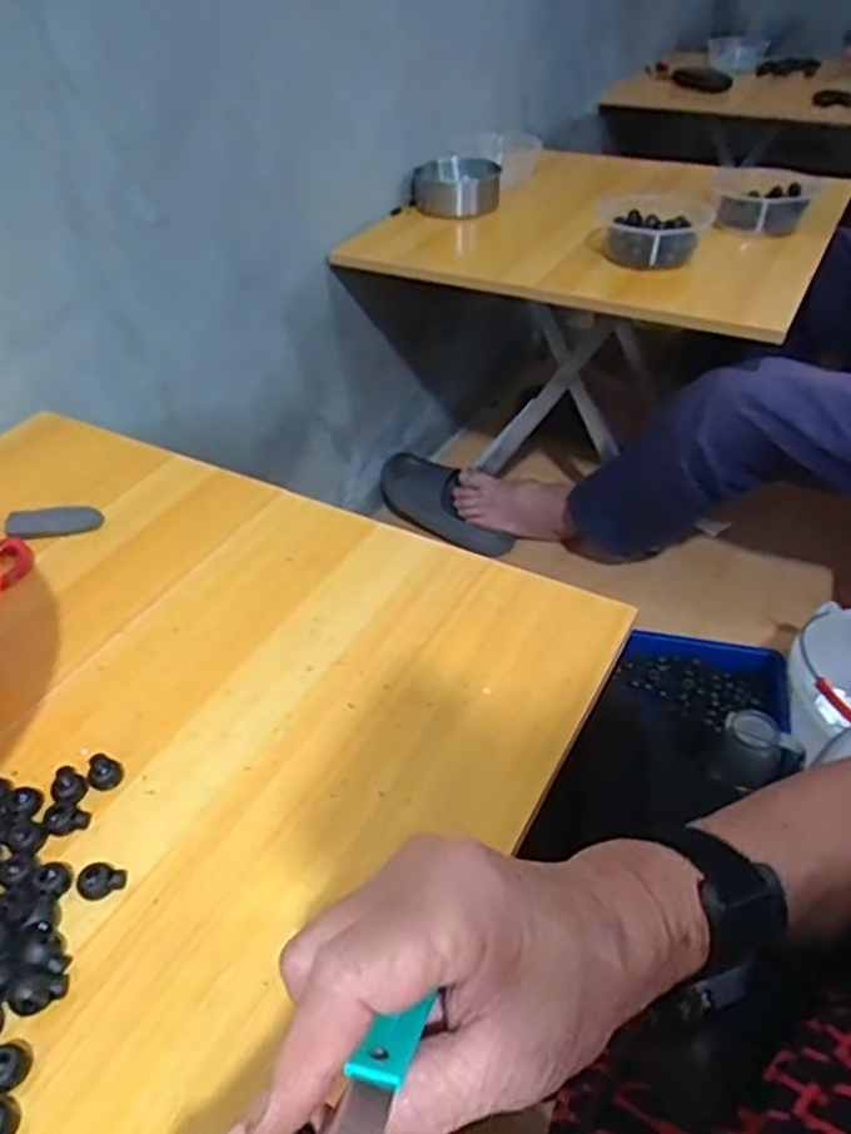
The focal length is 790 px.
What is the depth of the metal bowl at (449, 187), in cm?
123.9
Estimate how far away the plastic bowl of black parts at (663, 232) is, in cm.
103.2
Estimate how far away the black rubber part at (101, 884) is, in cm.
39.6
